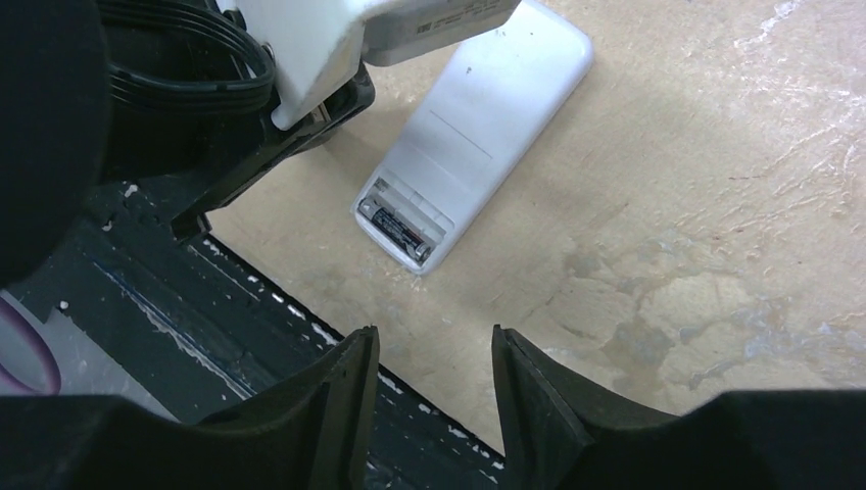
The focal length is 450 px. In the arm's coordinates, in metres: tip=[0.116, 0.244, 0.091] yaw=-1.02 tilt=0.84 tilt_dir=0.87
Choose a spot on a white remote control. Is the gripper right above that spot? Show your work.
White remote control: pixel (515, 70)
Going straight down, the gripper lands at: (488, 299)
Offset right in the picture ≈ 0.017 m
Offset up in the picture ≈ 0.104 m
Picture right, in the arm's axes = (cos(yaw), sin(yaw)) = (cos(-1.02), sin(-1.02)) = (0.523, -0.852)
Picture up, in the arm's axes = (-sin(yaw), cos(yaw)) = (0.852, 0.523)
Move = offset right * picture right + offset up * picture up = 0.017 * (0.523, -0.852) + 0.104 * (0.852, 0.523) = (0.097, 0.040) m
Goal = tip + move = (0.116, 0.244) + (0.097, 0.040) = (0.213, 0.284) m
Distance to move = sqrt(0.097^2 + 0.040^2) = 0.105 m
Lined up (within 0.02 m)? 0.105 >= 0.02, so no
